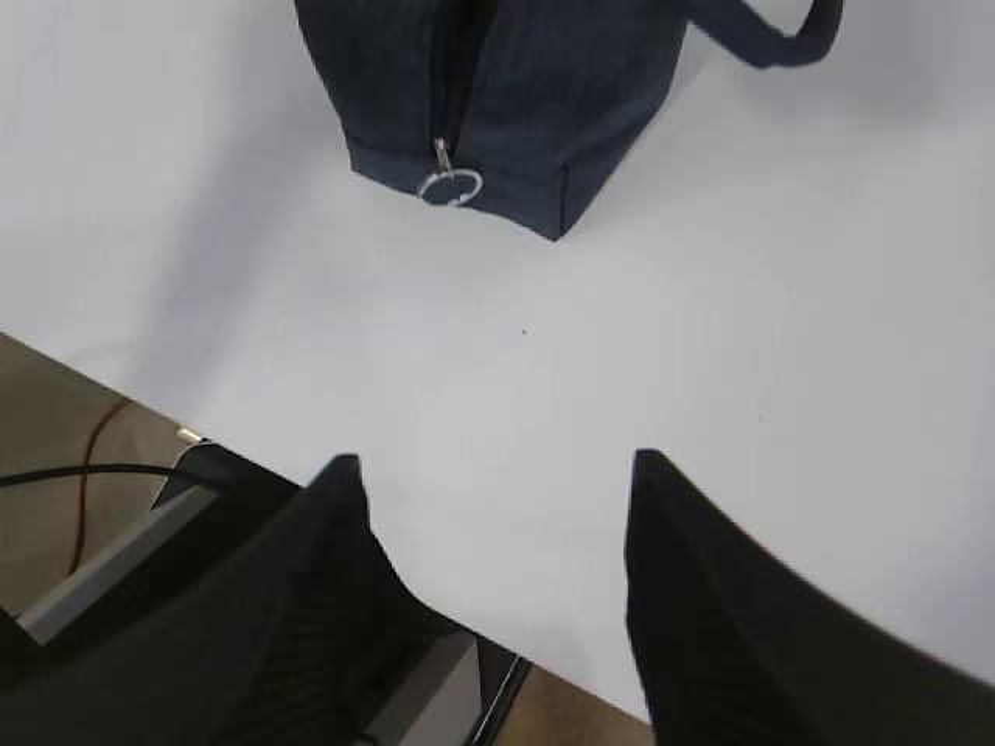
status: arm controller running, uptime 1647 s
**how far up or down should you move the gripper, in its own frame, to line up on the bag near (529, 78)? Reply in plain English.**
Just 2 in up.

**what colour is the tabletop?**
white

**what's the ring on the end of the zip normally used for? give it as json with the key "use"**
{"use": "pulling the zip open or closed"}

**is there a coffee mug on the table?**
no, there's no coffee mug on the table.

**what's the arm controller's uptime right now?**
1647 s

